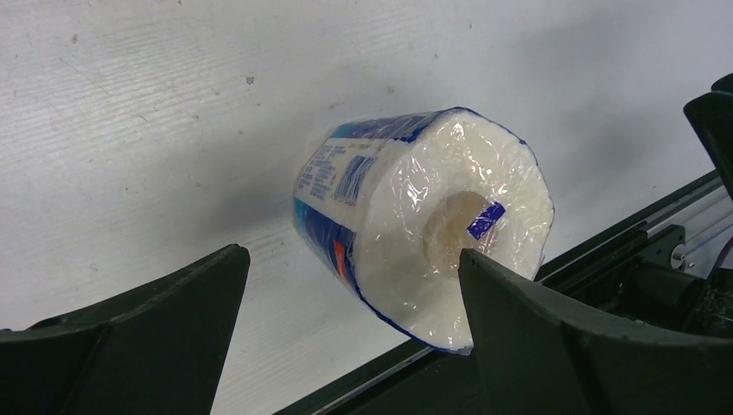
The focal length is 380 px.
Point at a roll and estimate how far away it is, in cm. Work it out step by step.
Pixel: (415, 216)
Edges: (353, 294), (499, 125)
Span in pixels = √((499 - 353)² + (294 - 125)²) = 223 px
Actual span ≈ 9.6 cm
Depth = focal length × actual span / span in pixels = 380 × 9.6 / 223 = 16.4 cm
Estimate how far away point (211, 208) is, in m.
0.226
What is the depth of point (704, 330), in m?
0.317
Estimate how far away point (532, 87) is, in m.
0.307
